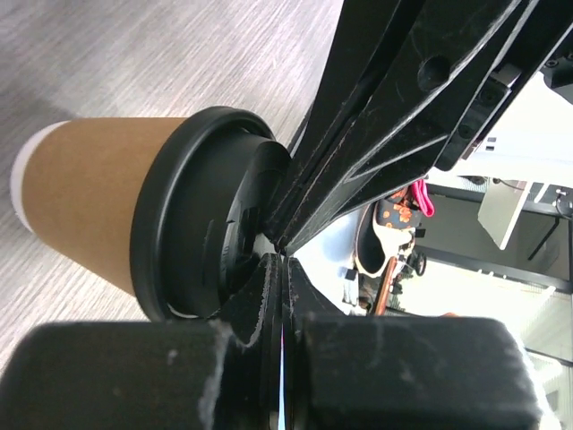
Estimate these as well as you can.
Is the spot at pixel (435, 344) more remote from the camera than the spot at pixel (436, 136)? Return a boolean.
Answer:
false
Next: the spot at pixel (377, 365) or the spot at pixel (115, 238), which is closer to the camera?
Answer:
Of the spot at pixel (377, 365) and the spot at pixel (115, 238), nearest the camera position is the spot at pixel (377, 365).
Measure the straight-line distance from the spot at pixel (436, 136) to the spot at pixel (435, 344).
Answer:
The distance from the spot at pixel (436, 136) to the spot at pixel (435, 344) is 5 in.
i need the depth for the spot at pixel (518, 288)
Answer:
Measured from the camera, the spot at pixel (518, 288) is 160 in away.
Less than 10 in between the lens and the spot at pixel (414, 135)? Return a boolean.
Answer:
true
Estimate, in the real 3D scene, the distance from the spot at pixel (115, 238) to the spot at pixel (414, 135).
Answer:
The distance of the spot at pixel (115, 238) from the spot at pixel (414, 135) is about 5 in.
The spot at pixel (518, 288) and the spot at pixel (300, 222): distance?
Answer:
As the crow flies, the spot at pixel (518, 288) to the spot at pixel (300, 222) is 191 in.
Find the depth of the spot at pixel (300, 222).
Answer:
The camera sees the spot at pixel (300, 222) at a depth of 5 in.
